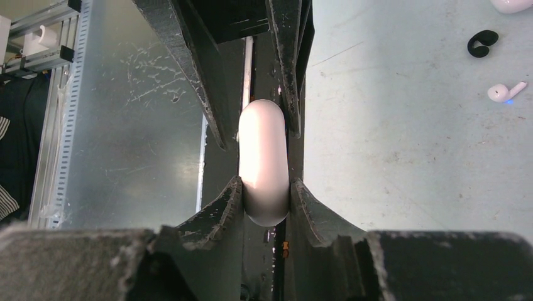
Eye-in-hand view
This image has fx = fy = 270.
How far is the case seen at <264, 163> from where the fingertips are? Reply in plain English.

Estimated at 25 mm.

